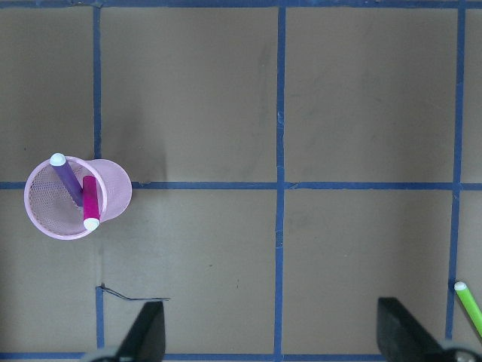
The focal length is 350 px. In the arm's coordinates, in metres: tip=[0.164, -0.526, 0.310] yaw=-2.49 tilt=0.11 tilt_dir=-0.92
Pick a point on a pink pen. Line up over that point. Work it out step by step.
Pink pen: pixel (91, 204)
Spot straight below the gripper: (252, 224)
Gap right in the picture ≈ -0.176 m
Gap up in the picture ≈ 0.038 m
Picture right, in the arm's axes = (cos(yaw), sin(yaw)) = (cos(-2.49), sin(-2.49)) = (-0.795, -0.606)
Picture up, in the arm's axes = (-sin(yaw), cos(yaw)) = (0.606, -0.795)
Move = gap right × picture right + gap up × picture up = -0.176 × (-0.795, -0.606) + 0.038 × (0.606, -0.795) = (0.163, 0.076) m
Target = tip + move = (0.164, -0.526) + (0.163, 0.076) = (0.327, -0.450) m
Distance to move = √(0.163² + 0.076²) = 0.180 m
Lined up already (within 0.02 m)? 0.180 ≥ 0.02, so no
